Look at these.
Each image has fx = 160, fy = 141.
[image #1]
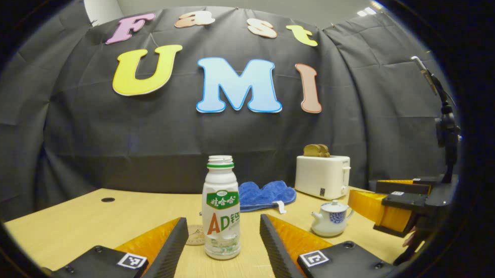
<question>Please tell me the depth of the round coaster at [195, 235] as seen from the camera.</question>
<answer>11 inches</answer>
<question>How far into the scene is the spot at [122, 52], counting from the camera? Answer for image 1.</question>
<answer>22 inches</answer>
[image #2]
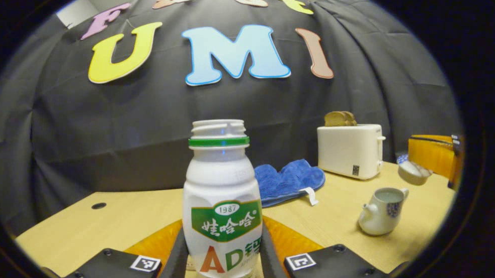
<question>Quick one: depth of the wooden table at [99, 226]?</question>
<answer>8 inches</answer>
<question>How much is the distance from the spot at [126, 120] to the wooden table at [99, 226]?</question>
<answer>16 inches</answer>
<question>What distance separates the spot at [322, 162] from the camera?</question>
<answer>20 inches</answer>
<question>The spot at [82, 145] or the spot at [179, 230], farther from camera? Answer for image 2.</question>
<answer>The spot at [82, 145]</answer>
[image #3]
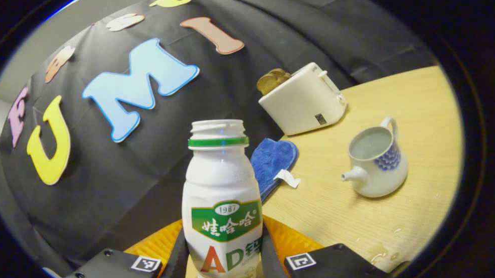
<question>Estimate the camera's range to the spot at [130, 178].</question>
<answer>15 inches</answer>
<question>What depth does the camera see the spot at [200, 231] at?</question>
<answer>3 inches</answer>
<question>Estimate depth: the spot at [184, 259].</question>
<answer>3 inches</answer>
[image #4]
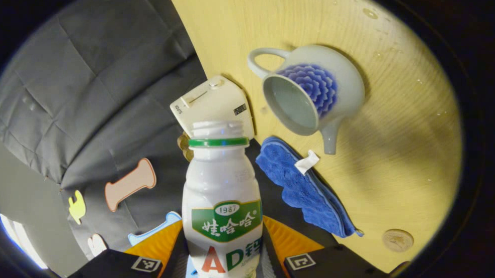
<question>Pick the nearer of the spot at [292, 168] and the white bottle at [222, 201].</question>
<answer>The white bottle at [222, 201]</answer>
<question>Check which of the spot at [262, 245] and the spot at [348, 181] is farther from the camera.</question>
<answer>The spot at [348, 181]</answer>
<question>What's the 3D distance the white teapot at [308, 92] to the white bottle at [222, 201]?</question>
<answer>4 inches</answer>
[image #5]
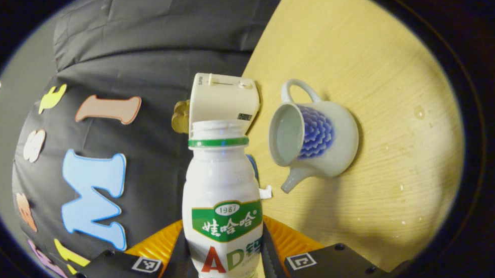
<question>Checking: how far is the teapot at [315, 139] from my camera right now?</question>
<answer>4 inches</answer>
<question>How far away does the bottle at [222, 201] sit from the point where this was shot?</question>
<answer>3 inches</answer>
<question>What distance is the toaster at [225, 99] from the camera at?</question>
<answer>13 inches</answer>
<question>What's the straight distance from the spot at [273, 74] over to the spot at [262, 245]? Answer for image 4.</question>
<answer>6 inches</answer>
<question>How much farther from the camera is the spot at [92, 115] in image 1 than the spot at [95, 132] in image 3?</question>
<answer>6 inches</answer>
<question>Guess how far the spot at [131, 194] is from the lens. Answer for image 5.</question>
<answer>14 inches</answer>
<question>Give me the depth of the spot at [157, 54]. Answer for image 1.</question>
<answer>24 inches</answer>
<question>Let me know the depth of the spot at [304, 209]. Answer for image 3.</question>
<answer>8 inches</answer>
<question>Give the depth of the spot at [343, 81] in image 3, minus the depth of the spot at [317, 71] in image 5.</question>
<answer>12 inches</answer>
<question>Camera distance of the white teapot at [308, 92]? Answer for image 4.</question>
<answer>4 inches</answer>
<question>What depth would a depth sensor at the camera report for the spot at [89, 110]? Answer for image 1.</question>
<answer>20 inches</answer>
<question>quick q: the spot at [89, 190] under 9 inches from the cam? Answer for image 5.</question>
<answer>No</answer>
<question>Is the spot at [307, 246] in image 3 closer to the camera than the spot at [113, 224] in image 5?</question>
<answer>Yes</answer>
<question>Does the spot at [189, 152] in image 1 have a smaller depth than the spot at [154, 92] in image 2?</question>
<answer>No</answer>
